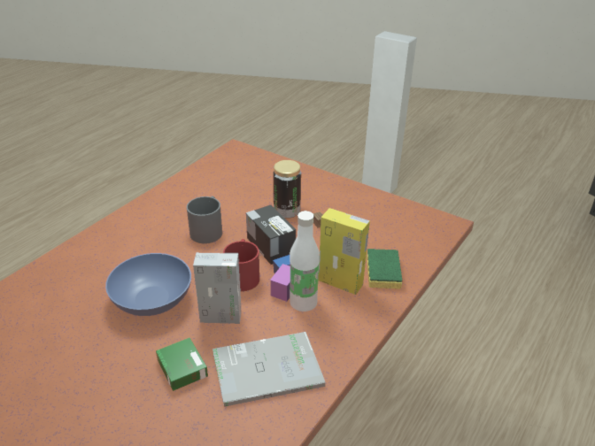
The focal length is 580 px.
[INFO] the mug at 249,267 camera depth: 127.0 cm
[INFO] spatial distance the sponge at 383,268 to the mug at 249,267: 30.7 cm
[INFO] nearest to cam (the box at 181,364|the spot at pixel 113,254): the box at 181,364
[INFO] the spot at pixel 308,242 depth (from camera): 116.6 cm
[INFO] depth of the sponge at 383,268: 133.6 cm
